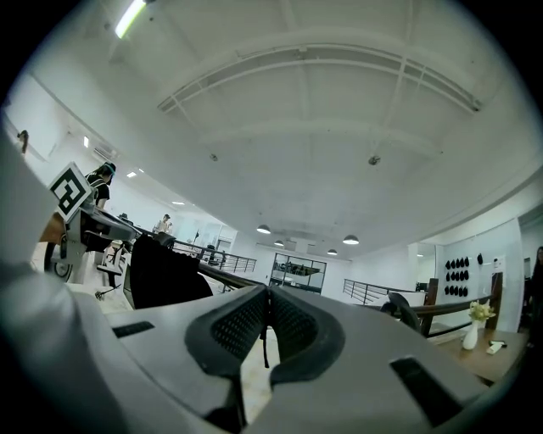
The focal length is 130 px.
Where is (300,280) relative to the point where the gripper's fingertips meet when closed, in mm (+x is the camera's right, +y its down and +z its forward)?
(1618, 3119, 6615)

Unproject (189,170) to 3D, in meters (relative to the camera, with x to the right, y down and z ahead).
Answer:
(-1.970, -1.261, 2.648)

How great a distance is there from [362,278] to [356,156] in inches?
181.67

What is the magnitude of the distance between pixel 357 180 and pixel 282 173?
75.17 inches

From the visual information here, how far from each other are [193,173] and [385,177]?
4.554 metres

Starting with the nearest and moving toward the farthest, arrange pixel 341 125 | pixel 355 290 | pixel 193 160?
pixel 341 125, pixel 193 160, pixel 355 290

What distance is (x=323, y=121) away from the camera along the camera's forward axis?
1797mm

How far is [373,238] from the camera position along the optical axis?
3.829 m

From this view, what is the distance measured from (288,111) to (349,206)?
10.165 feet

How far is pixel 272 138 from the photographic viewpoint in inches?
93.85

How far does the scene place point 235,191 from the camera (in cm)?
397.4

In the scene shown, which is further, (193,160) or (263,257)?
(263,257)

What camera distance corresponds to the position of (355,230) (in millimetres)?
4673

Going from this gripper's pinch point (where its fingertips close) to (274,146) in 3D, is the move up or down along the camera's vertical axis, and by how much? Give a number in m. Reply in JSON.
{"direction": "up", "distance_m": 1.727}

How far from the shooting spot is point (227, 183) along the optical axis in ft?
11.685

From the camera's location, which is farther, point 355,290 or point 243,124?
point 355,290

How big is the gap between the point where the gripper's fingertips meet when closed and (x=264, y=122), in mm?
2778

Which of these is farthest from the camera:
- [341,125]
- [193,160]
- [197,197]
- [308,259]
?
[308,259]

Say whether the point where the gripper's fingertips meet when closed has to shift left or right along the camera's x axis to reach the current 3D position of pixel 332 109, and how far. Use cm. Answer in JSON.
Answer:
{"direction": "right", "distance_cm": 98.6}

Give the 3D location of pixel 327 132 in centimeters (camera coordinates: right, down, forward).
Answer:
(101.0, -166.1, 195.6)

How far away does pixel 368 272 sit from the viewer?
4038 mm

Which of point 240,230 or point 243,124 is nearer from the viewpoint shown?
point 243,124

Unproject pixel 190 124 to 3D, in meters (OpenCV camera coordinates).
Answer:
(-1.598, -1.953, 1.899)

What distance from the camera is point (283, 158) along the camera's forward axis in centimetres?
277.7

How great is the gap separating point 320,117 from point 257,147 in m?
1.460

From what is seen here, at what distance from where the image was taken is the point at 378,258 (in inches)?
142.11

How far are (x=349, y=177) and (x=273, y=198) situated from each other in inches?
94.01
